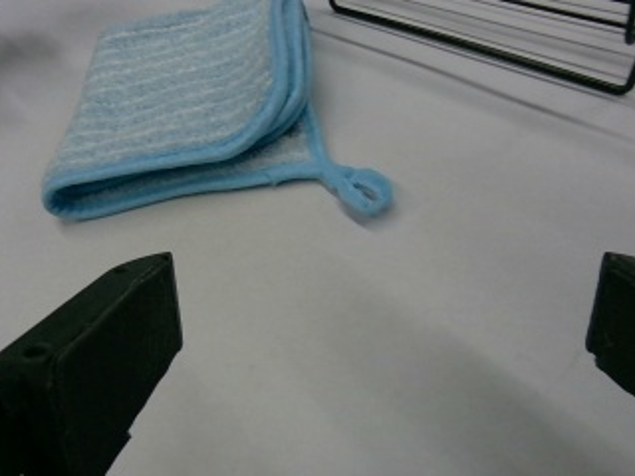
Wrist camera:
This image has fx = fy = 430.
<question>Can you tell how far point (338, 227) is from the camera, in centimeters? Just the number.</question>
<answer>18.3</answer>
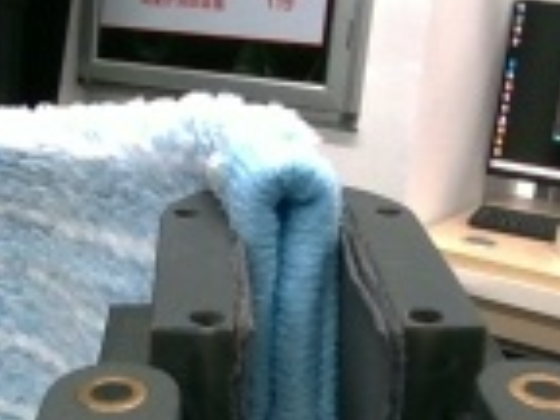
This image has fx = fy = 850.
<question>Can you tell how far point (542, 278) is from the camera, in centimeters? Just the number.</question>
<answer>135.9</answer>
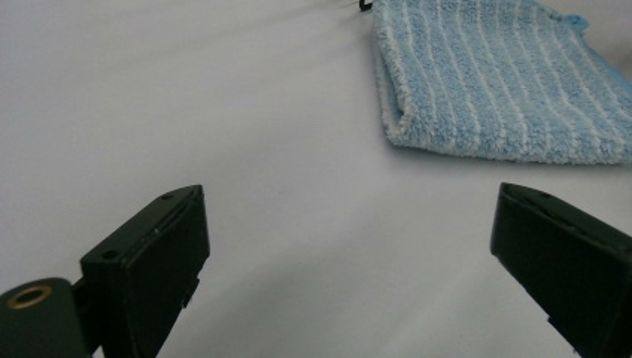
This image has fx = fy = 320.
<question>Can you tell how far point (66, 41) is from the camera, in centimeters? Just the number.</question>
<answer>21.9</answer>
